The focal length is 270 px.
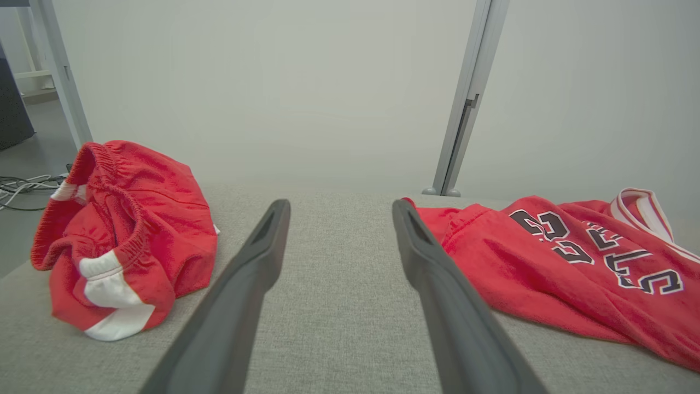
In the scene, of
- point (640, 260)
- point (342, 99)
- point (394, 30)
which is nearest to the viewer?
point (640, 260)

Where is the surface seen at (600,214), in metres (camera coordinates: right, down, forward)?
(0.329, 0.030, 0.340)

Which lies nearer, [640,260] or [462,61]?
[640,260]

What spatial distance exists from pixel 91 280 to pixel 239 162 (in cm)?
61.1

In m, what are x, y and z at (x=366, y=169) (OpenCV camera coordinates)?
(0.049, -0.061, 0.750)

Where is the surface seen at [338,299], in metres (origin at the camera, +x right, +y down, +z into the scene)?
(-0.009, 0.100, 0.248)

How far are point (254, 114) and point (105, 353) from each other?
0.594 m

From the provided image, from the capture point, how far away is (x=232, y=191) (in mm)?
432

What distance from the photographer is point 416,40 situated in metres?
0.596

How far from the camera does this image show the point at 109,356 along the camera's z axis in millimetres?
191

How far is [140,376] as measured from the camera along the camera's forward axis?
0.598 feet

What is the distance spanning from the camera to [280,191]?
43.9cm

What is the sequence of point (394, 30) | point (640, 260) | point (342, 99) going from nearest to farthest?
point (640, 260), point (394, 30), point (342, 99)

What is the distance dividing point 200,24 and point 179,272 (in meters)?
0.615

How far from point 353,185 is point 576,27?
63.6 centimetres

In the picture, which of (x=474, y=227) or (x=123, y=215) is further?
(x=474, y=227)

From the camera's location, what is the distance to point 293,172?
0.763 meters

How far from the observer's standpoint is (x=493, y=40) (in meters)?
0.589

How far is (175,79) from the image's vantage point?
0.655 m

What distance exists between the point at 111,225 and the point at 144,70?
604mm

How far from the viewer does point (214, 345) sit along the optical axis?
0.056m

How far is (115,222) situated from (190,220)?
0.197 feet
